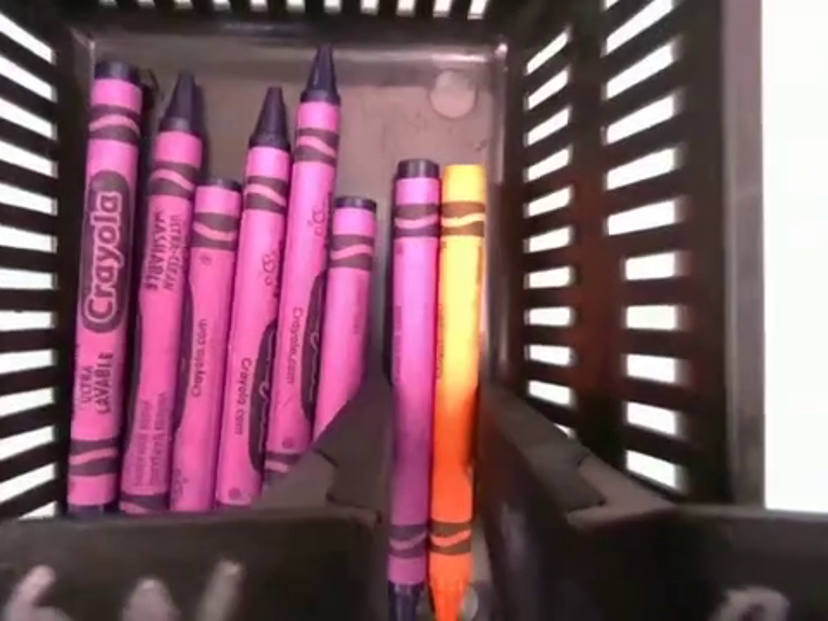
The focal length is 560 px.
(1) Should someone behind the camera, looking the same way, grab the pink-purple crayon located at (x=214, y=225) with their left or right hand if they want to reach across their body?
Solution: right
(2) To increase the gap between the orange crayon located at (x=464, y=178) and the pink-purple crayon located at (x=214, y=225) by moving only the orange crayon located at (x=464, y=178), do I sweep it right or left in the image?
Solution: right
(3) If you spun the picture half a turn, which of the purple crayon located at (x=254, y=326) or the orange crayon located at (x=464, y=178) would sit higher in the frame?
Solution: the purple crayon
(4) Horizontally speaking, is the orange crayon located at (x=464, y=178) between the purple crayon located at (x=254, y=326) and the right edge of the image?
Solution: yes
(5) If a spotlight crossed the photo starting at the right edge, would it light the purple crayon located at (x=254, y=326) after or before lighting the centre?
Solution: after
